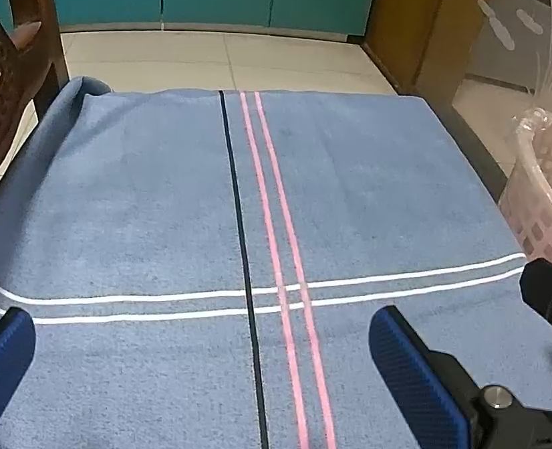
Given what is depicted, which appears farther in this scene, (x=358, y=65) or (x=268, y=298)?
(x=358, y=65)

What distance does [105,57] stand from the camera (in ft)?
4.034

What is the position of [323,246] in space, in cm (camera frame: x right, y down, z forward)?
(3.3, 1.5, 28.1)

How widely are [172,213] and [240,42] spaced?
1.335 meters

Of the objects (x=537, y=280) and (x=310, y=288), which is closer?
(x=537, y=280)

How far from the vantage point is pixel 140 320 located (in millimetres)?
220

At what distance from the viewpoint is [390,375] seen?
10.1cm

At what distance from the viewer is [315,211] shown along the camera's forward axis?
302 mm

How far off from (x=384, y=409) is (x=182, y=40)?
1458 mm

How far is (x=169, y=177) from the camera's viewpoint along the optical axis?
0.992 ft

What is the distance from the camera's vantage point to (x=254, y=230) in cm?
28.2

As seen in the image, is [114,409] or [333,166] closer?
[114,409]

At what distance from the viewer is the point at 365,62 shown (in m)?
1.508

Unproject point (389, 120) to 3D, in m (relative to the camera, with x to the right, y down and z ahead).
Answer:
(0.121, -0.105, 0.405)

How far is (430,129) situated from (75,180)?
350 mm

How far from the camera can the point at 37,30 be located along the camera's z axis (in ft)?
0.810

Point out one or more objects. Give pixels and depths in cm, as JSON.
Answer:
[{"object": "blue woven cloth", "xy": [149, 233], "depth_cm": 26.4}]

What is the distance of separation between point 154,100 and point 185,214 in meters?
0.153
